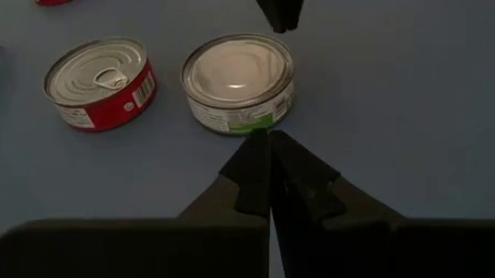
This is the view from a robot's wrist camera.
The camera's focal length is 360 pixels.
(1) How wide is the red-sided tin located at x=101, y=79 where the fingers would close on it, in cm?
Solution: approximately 7.9 cm
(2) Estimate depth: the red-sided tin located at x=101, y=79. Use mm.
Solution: approximately 291 mm
